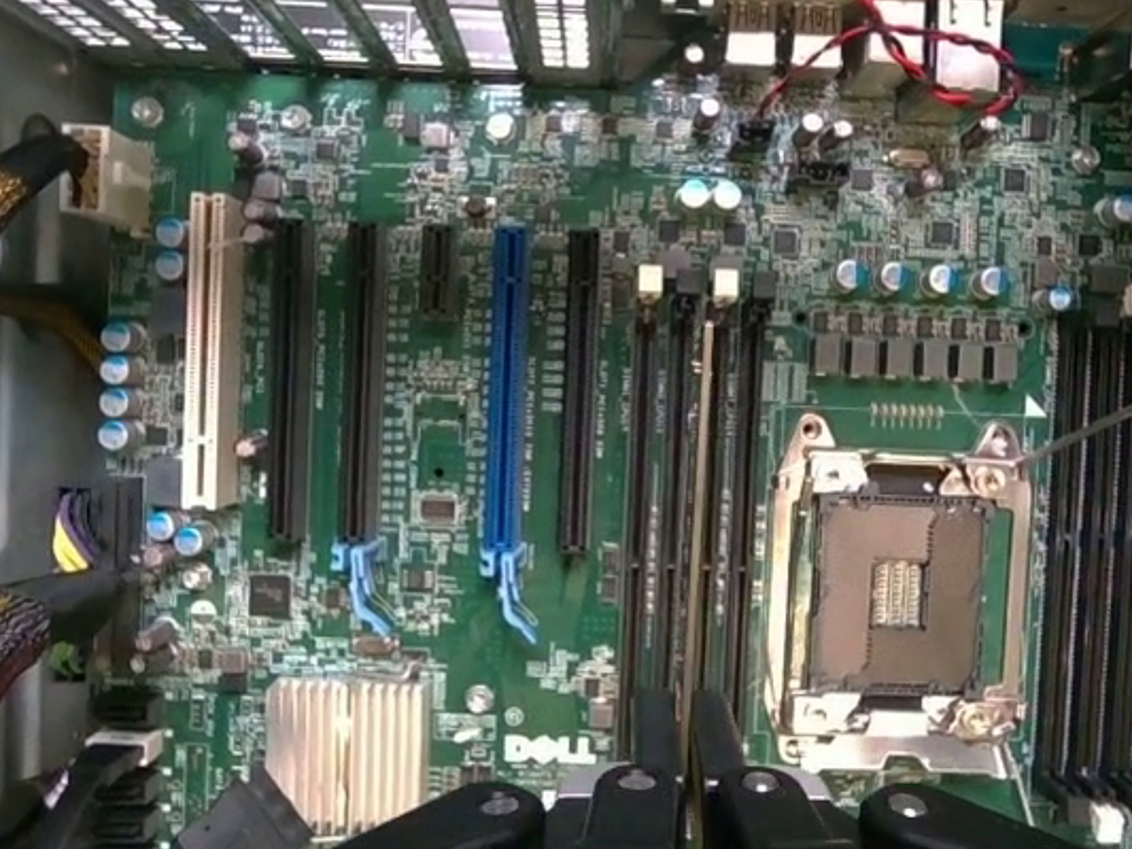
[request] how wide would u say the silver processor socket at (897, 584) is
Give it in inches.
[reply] 3.1 inches
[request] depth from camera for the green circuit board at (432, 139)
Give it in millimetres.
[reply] 239 millimetres
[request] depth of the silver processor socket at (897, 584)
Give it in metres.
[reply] 0.246 metres
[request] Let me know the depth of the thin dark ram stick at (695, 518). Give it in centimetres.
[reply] 24.1 centimetres
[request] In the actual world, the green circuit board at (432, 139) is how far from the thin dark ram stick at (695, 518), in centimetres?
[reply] 13.3 centimetres
